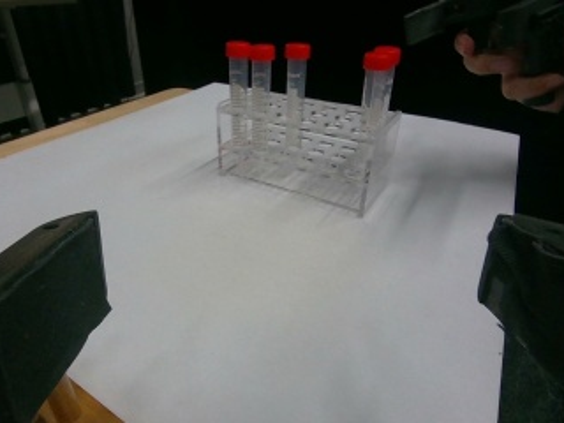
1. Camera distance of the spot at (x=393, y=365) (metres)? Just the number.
0.211
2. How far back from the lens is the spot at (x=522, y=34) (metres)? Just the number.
0.258
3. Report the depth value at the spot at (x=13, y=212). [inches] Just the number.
12.6
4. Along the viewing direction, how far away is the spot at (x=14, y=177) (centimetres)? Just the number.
37.5
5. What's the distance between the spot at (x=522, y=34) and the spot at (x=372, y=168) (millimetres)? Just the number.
132
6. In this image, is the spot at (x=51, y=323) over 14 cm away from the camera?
no
